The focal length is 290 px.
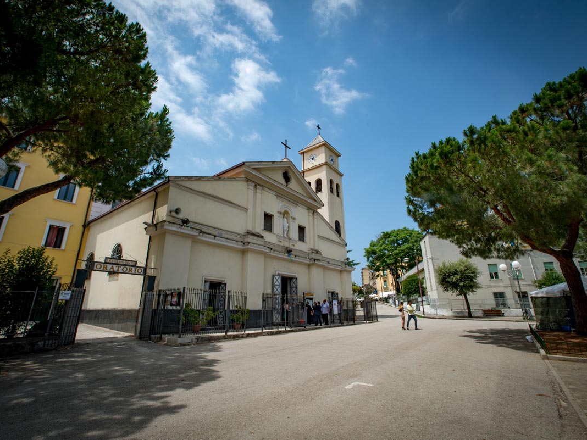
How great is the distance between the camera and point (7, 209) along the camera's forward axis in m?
8.31

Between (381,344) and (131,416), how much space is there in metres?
8.31

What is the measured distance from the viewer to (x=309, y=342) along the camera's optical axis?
1054 cm

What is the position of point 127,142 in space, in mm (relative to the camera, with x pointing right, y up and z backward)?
(-5217, 2428, -9086)

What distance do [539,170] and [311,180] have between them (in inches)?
838

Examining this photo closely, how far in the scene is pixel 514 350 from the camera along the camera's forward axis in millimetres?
8766

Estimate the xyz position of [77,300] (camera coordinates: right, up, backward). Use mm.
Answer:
(-7013, -2611, -9412)

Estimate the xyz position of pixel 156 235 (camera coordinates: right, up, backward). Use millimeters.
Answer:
(-6450, -728, -13616)

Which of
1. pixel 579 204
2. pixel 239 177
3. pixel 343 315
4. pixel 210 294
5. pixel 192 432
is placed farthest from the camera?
pixel 343 315

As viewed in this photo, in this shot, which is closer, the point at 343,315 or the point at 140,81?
the point at 140,81

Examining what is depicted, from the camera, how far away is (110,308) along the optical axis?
1504 centimetres

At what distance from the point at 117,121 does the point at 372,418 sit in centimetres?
961

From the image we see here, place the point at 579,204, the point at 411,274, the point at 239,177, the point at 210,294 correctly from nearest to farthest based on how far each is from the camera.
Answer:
the point at 579,204, the point at 210,294, the point at 239,177, the point at 411,274

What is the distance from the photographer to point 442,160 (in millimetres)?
10736

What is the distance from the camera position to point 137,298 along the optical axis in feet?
43.8

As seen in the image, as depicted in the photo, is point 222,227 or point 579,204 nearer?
point 579,204

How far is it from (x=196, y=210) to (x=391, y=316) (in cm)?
2409

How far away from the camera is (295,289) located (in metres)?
19.4

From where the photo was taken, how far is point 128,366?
660 centimetres

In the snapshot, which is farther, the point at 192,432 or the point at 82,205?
the point at 82,205

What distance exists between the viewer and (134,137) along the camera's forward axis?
937 centimetres

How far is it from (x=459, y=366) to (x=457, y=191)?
6291 mm

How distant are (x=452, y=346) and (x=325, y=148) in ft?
75.9
